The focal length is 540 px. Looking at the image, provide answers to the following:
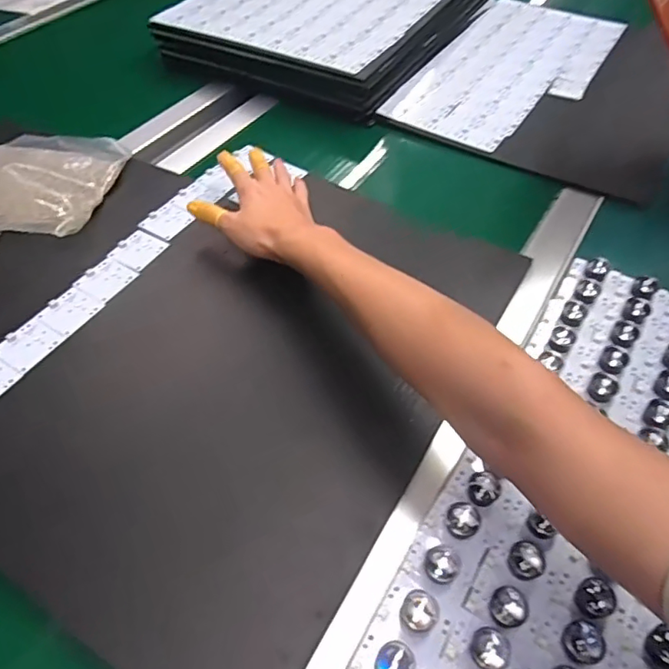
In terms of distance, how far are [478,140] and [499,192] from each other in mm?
105

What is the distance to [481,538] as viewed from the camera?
1.262 feet

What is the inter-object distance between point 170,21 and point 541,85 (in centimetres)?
55.6

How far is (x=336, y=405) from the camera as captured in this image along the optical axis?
24.66 inches

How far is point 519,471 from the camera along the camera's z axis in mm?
309

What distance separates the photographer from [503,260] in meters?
0.561

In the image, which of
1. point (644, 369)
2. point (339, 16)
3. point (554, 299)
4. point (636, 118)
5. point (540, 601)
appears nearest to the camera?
point (540, 601)

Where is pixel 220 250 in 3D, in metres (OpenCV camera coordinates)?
(-0.124, -0.092, 0.584)

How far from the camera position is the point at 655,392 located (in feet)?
1.505

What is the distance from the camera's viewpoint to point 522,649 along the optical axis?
344 mm

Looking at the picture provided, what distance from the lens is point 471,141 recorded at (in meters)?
0.696

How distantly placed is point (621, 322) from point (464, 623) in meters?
0.299

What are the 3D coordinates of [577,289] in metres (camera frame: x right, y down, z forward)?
(0.229, -0.043, 0.516)

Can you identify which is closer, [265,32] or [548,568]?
[548,568]

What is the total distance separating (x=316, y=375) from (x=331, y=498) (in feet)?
0.586

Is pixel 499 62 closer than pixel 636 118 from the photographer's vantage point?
No

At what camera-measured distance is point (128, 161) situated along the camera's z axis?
25.51 inches

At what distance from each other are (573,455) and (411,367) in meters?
0.111

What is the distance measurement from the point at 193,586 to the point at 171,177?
45.0cm

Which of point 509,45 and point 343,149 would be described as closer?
point 343,149

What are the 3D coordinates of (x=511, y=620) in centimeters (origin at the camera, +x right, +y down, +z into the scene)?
(11.2, 18.1, 35.0)

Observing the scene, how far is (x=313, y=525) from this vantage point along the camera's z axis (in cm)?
46.7

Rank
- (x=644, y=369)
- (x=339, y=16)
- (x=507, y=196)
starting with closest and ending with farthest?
(x=644, y=369), (x=507, y=196), (x=339, y=16)
